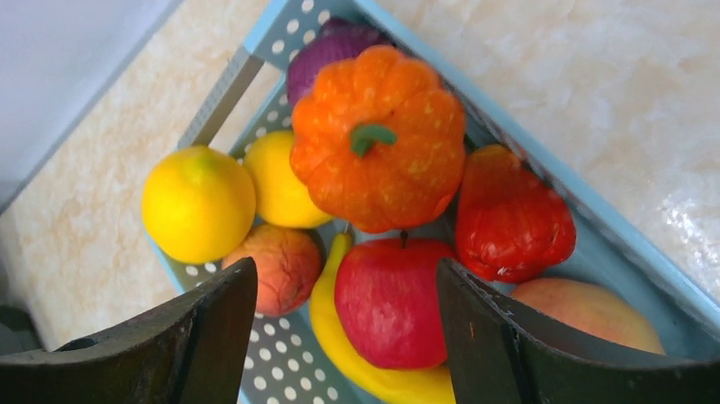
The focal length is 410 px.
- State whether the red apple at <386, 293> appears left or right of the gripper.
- Right, that's it.
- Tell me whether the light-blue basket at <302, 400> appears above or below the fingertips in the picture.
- In the picture, the light-blue basket at <302, 400> is below the fingertips.
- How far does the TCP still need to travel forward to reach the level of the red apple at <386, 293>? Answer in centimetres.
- 2.0 centimetres or so.
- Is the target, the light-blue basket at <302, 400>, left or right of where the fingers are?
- Left, no doubt.
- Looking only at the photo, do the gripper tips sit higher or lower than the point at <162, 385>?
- The gripper tips are higher in the photo.
